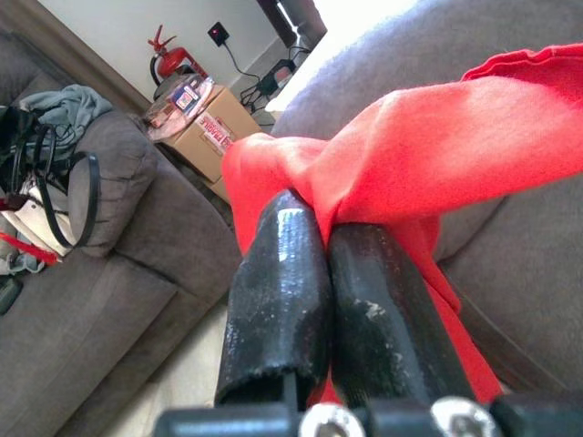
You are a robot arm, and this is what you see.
Q: How far into the scene is the spot at pixel (x=105, y=194), counting from the camera? Use m. Answer in JSON.
A: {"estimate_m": 0.776}
Q: What's the camera's distance to the spot at pixel (x=191, y=85)? Use m. Answer in JSON.
A: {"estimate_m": 1.171}
Q: how far between the spot at pixel (x=191, y=85) and the spot at pixel (x=536, y=167)
Use m. Answer in JSON.
A: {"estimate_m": 1.235}
Q: How much is the distance from the spot at pixel (x=544, y=141) to the spot at pixel (x=105, y=194)? Use m. Answer in JSON.
A: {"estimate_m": 0.839}
Q: Nearer to camera: the spot at pixel (x=527, y=269), or the spot at pixel (x=178, y=147)? Answer in JSON.
A: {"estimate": "spot at pixel (x=527, y=269)"}
Q: Estimate the real-world distance between the spot at pixel (x=368, y=221) and the spot at pixel (x=527, y=269). Use m. Answer in JSON.
A: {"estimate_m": 0.324}
Q: The spot at pixel (x=544, y=141) — depth? Use m. Answer in JSON.
A: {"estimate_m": 0.062}
